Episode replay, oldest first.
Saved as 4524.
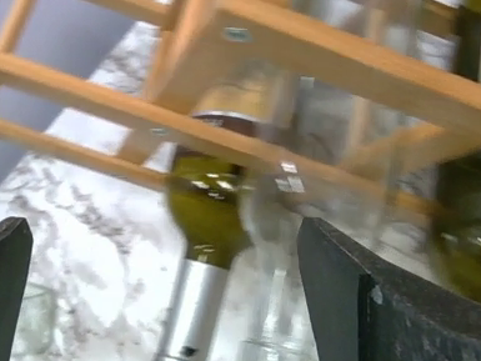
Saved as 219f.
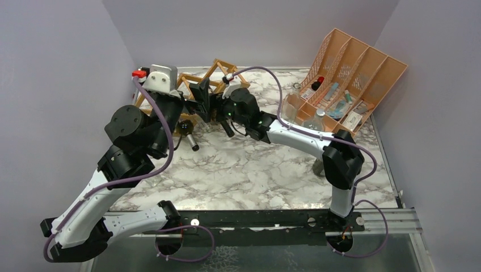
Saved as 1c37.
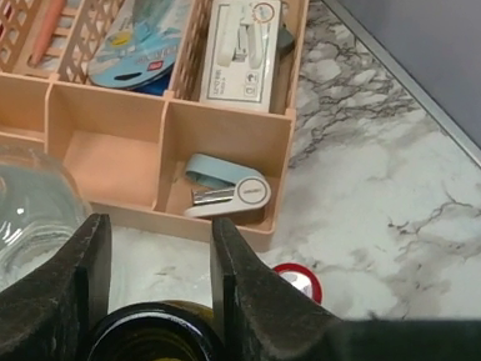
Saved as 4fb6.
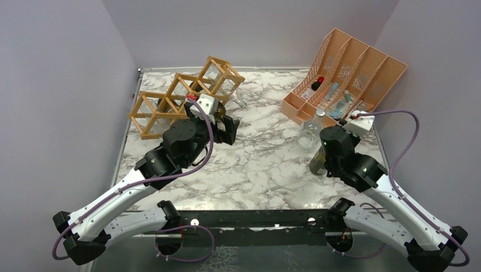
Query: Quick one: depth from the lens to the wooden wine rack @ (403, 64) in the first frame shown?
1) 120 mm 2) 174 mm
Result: 2
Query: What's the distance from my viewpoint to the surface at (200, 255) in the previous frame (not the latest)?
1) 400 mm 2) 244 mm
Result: 1
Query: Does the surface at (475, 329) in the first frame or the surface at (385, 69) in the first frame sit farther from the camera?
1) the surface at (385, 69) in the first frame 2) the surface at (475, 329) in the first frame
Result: 1
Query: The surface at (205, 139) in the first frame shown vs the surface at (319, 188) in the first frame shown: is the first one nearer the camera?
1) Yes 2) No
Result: 2
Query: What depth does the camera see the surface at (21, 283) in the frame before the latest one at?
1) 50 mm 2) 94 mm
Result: 2
